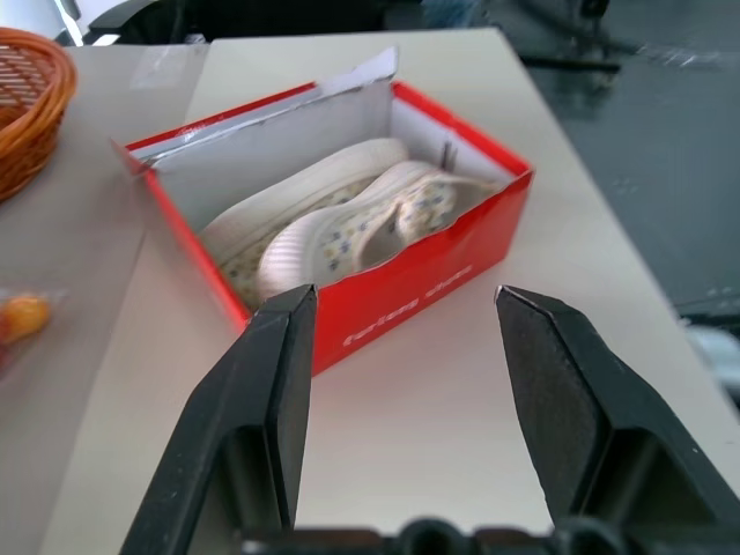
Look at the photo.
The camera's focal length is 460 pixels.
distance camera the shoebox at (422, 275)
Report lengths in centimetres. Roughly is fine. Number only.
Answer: 24
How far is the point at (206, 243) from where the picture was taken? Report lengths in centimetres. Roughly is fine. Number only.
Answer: 25
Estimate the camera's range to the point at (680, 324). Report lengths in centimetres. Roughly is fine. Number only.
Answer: 26
